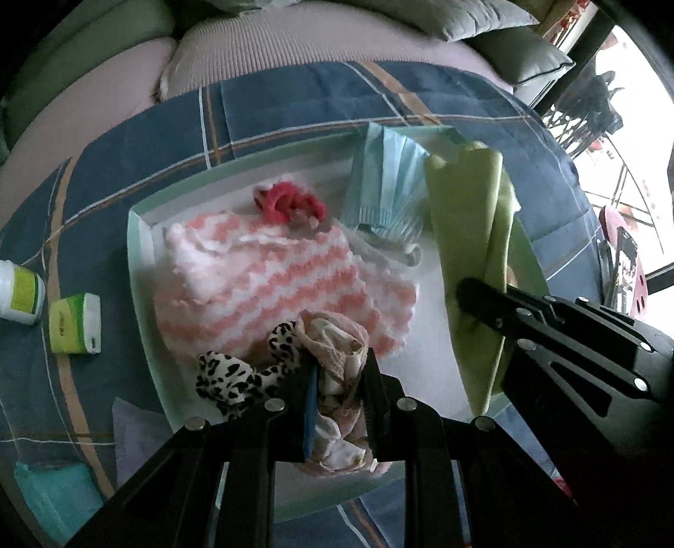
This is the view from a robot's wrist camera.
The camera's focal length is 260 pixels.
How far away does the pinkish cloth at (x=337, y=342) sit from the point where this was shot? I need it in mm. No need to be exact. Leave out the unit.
110
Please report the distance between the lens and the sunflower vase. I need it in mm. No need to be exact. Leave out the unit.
No sunflower vase in this image
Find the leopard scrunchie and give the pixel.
(x=236, y=375)
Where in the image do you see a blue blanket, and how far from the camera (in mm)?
(x=295, y=97), 218 millimetres
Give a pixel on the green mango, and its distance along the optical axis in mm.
Not in view
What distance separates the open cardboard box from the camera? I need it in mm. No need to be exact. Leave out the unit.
Not found
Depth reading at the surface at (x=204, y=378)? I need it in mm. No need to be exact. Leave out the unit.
105
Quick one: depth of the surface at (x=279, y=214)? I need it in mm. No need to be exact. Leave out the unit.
150
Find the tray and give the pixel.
(x=139, y=261)
